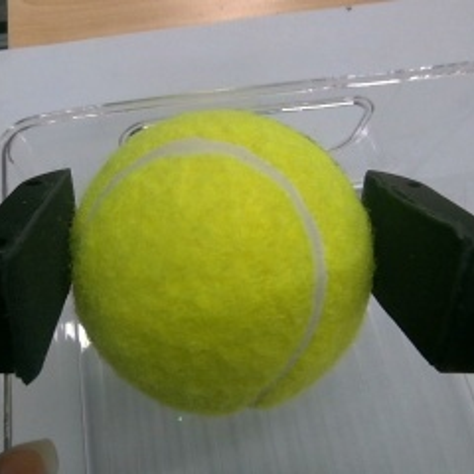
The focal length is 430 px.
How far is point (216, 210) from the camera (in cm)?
8.1
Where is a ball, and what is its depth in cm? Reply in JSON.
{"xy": [220, 263], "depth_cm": 8.0}
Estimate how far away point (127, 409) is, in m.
0.16
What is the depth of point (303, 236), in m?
0.08
